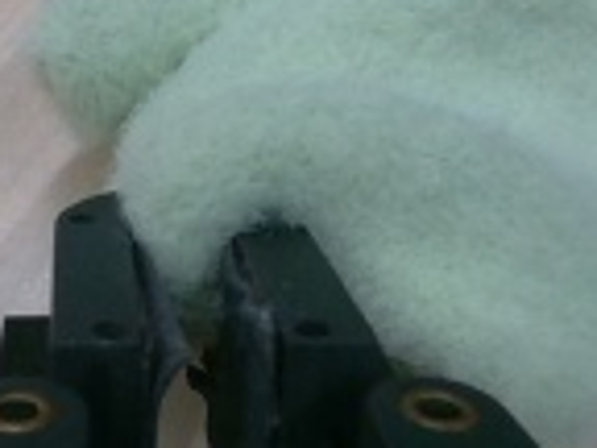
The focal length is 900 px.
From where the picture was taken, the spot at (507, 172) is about 9 centimetres away.
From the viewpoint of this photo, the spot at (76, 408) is 7 centimetres away.
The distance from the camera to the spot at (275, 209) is 9 centimetres.
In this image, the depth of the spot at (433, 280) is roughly 9 centimetres.
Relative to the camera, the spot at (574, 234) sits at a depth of 9 centimetres.
